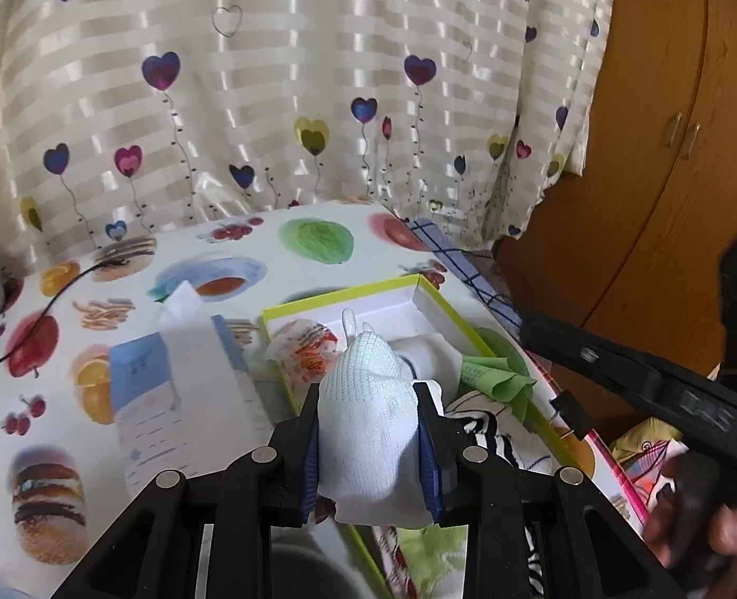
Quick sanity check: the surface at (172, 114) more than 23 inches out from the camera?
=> no
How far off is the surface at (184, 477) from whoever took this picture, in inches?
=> 2.5
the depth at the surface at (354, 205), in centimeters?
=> 44.6
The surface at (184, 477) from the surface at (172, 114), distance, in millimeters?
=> 520
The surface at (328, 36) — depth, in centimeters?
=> 37.4
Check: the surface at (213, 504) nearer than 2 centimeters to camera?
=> no
